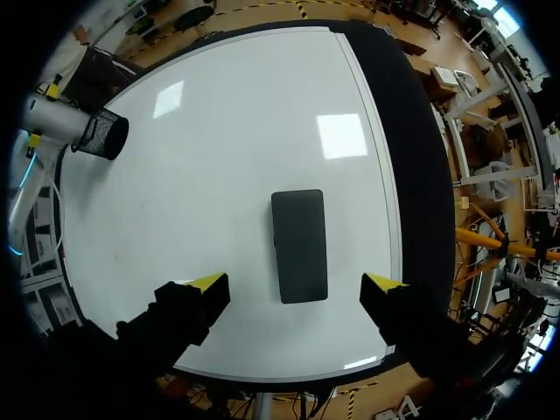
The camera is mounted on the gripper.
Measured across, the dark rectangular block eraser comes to 4.5 centimetres.
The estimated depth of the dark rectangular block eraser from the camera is 16.4 centimetres.
